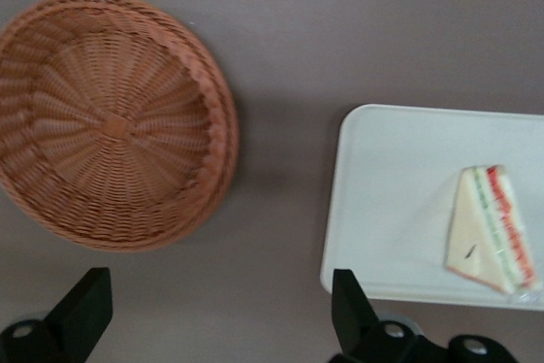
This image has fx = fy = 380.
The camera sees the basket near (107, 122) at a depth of 45 centimetres.
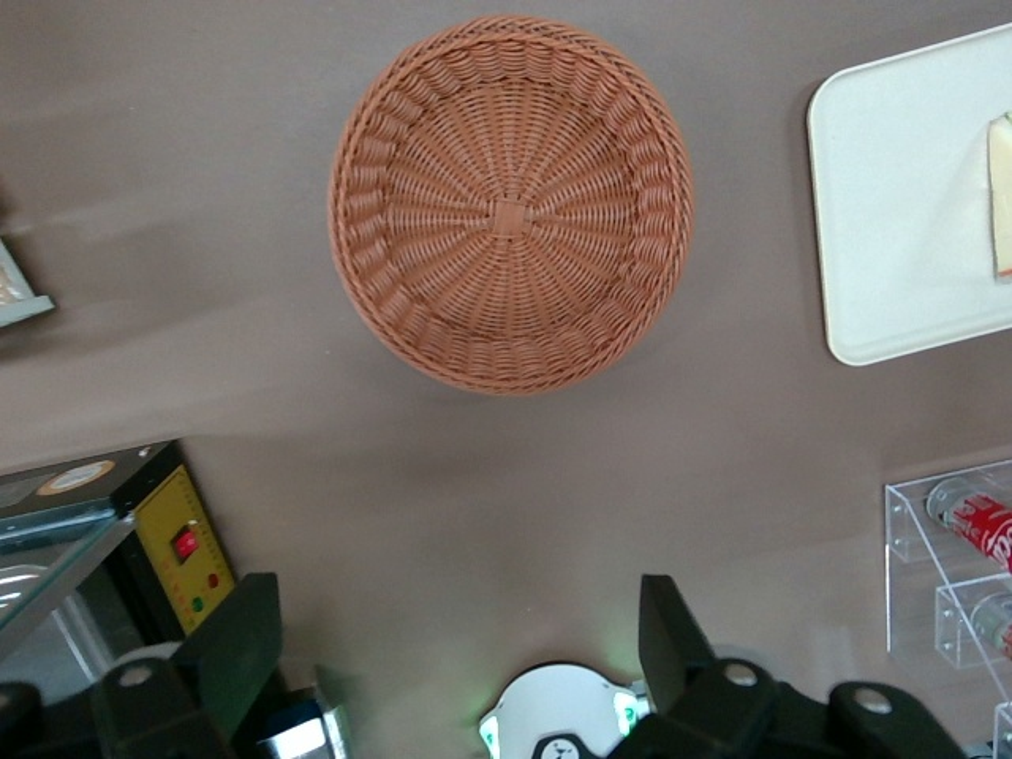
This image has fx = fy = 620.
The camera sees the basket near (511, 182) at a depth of 52 centimetres.
